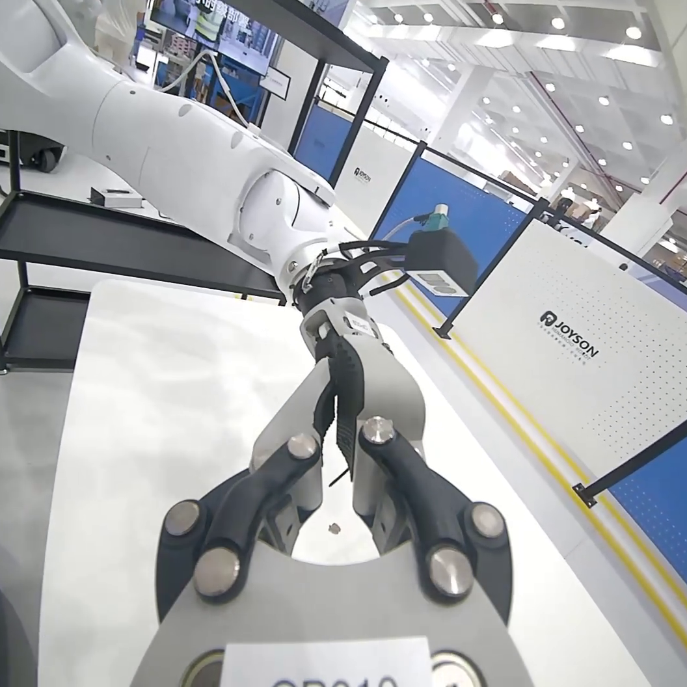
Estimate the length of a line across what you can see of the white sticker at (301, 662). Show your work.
Actual span ≈ 3.3 cm
Edges: (224, 662), (430, 662)
Span in pixels = 430 - 224 = 206 px
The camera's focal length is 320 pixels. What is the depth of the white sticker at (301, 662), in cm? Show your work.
Distance = focal length · actual span / span in pixels = 320 · 3.3 / 206 = 5.1 cm
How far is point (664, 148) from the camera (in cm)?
395.8
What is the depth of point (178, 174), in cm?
28.1
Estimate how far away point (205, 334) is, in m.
0.457
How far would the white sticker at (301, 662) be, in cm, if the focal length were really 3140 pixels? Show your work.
Distance = focal length · actual span / span in pixels = 3140 · 3.3 / 206 = 50.3 cm
